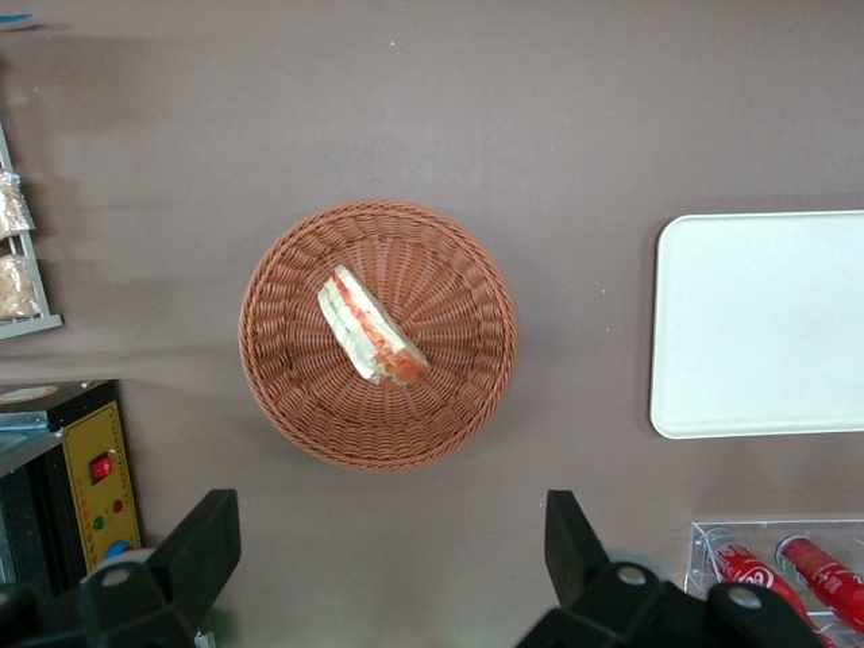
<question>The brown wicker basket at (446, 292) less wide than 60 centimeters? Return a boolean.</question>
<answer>True</answer>
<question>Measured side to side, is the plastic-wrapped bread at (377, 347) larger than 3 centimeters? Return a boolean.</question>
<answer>True</answer>
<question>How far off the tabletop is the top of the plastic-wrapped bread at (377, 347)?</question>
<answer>13.3 centimeters.</answer>
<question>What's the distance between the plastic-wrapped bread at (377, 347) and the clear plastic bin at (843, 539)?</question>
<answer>64.8 centimeters.</answer>
